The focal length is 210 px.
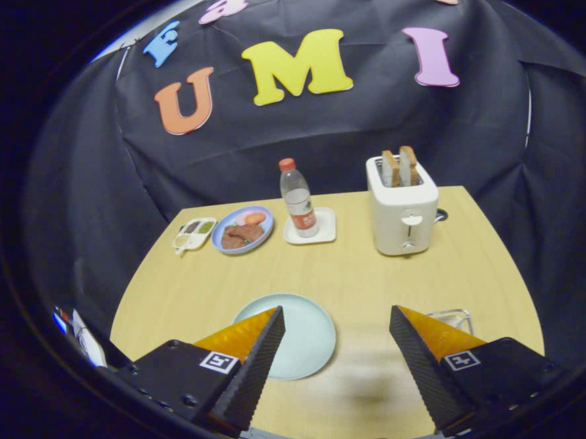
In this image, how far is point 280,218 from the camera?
25.85 inches

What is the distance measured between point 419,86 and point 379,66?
152mm

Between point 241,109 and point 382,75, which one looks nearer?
point 382,75

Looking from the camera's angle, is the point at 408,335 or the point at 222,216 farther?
the point at 222,216

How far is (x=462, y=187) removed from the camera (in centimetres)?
54.1

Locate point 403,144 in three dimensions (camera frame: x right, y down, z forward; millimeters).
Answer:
(365, -302, 616)

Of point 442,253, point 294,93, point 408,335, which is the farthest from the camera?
point 294,93

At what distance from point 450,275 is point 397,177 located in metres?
0.257

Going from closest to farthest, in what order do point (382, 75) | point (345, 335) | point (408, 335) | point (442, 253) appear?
point (408, 335) → point (345, 335) → point (442, 253) → point (382, 75)

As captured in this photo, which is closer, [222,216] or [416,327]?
[416,327]

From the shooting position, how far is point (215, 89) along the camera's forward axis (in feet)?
2.032

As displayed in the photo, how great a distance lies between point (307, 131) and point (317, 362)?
73.3cm

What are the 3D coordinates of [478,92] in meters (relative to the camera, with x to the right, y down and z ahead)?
(0.593, -0.524, 0.373)

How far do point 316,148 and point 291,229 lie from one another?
34.4 cm

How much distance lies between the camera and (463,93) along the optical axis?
0.410 meters

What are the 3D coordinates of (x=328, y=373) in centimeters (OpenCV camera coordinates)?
(3.7, 28.8, 25.3)

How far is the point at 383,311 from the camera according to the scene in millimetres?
326

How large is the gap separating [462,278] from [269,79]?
2.816ft

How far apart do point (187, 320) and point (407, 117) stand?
0.925m

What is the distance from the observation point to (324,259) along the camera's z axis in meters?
0.477

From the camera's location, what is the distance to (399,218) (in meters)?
0.346

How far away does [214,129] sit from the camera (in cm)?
72.7

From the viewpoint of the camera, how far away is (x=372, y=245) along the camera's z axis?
466 mm
